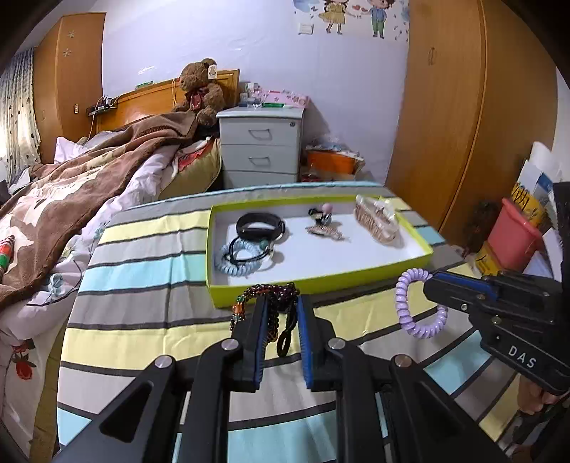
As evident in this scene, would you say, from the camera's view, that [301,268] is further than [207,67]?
No

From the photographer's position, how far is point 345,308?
0.701ft

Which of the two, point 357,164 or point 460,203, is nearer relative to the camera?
point 460,203

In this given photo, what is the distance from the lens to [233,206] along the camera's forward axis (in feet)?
0.990

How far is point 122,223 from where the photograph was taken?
1.014 feet

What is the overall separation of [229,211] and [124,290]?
18.0cm

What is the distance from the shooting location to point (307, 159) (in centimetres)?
117.7

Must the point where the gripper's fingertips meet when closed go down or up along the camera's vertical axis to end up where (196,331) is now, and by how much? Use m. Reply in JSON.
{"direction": "down", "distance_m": 0.047}

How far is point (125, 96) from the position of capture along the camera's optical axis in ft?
3.643

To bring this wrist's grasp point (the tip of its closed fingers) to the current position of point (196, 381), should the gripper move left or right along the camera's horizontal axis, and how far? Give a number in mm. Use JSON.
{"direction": "left", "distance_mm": 27}

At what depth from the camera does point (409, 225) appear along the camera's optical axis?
0.281 meters

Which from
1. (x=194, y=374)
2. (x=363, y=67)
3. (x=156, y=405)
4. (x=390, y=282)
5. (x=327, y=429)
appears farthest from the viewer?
(x=363, y=67)

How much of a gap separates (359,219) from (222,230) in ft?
0.672

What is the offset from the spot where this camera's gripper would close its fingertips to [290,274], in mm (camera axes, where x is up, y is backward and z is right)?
(2, -114, 10)

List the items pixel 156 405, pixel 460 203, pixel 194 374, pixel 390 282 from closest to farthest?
pixel 156 405, pixel 194 374, pixel 390 282, pixel 460 203

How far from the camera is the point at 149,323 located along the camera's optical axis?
7.20 inches

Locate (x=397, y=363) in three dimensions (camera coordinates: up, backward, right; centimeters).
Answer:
(-4.2, -6.2, 4.2)

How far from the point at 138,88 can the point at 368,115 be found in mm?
1723

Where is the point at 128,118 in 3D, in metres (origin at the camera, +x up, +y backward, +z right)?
(1.030, -1.227, -1.240)

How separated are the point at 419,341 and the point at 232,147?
1043 mm

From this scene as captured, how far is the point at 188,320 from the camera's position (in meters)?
0.192

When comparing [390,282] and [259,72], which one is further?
[259,72]

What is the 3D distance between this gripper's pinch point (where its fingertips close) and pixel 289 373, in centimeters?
7.9

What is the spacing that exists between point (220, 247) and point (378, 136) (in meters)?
1.389

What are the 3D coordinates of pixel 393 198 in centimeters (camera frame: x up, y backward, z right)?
(9.9, -41.5, 23.7)

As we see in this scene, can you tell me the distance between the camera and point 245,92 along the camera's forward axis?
3.556 feet
